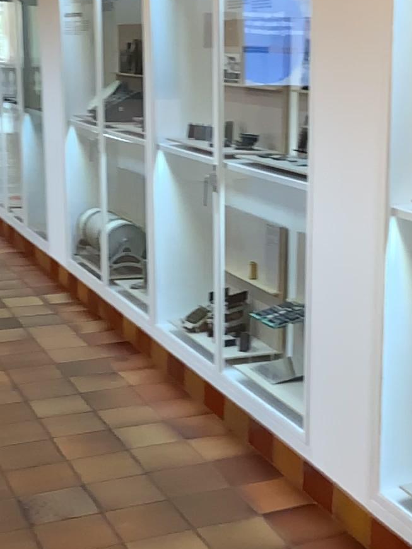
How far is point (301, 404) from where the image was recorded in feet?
12.8

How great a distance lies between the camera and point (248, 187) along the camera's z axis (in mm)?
4173

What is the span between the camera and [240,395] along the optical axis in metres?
4.32

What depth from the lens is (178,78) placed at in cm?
479

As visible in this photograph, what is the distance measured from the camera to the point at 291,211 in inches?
158

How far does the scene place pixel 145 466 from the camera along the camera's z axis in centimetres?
400

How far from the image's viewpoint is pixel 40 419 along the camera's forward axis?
14.7 ft

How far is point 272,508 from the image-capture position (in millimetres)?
3628

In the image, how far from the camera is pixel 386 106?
10.2 ft
